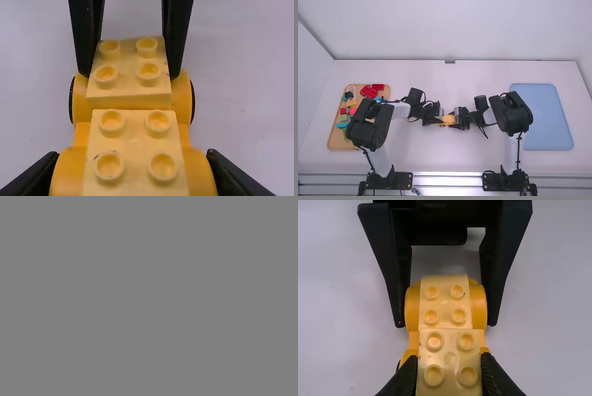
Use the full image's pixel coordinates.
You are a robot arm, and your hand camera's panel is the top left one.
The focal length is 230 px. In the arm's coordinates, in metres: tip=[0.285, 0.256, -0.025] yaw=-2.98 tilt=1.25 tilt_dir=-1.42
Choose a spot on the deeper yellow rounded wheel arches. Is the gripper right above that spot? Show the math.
Deeper yellow rounded wheel arches: at (68, 182)
Where the gripper would land: (131, 163)
Gap right in the picture ≈ -0.021 m
Gap up in the picture ≈ -0.016 m
Picture right, in the arm's axes = (cos(yaw), sin(yaw)) = (cos(-2.98), sin(-2.98)) = (-0.987, -0.161)
Picture up, in the arm's axes = (-sin(yaw), cos(yaw)) = (0.161, -0.987)
Move = gap right * picture right + gap up * picture up = -0.021 * (-0.987, -0.161) + (-0.016) * (0.161, -0.987) = (0.018, 0.019) m
Target = tip + move = (0.285, 0.256) + (0.018, 0.019) = (0.303, 0.275) m
Length of the move = sqrt(0.018^2 + 0.019^2) = 0.026 m
Lined up (within 0.02 m)? 0.026 >= 0.02, so no
